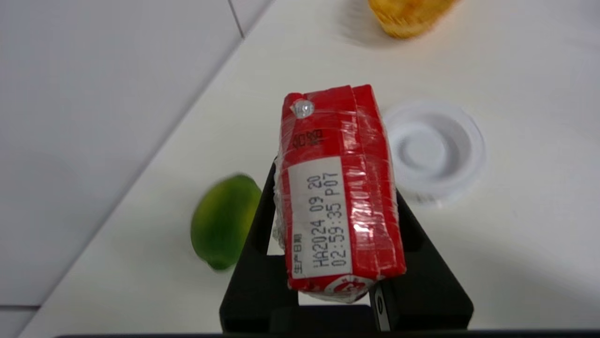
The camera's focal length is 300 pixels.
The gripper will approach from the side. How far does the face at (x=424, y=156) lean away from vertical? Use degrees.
89°
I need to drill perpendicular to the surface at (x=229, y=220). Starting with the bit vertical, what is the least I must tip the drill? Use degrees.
20°
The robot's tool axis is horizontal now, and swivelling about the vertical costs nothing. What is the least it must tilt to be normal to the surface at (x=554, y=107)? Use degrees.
90°
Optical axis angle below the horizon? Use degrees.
62°
